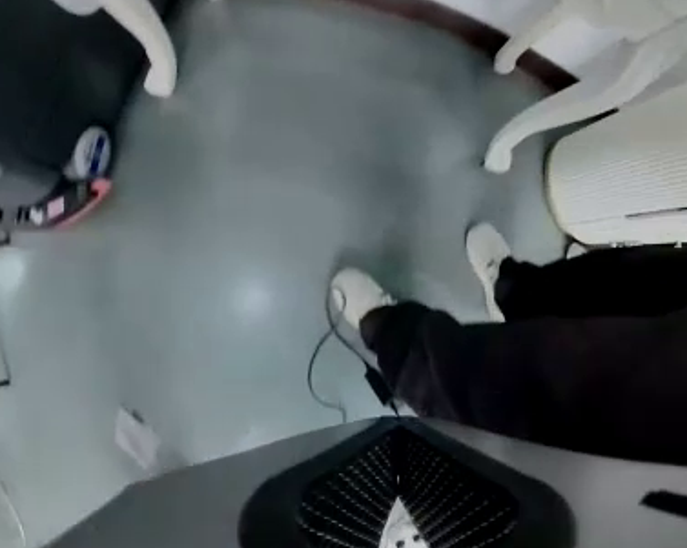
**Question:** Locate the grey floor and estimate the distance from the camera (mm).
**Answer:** 254,210, 646 millimeters

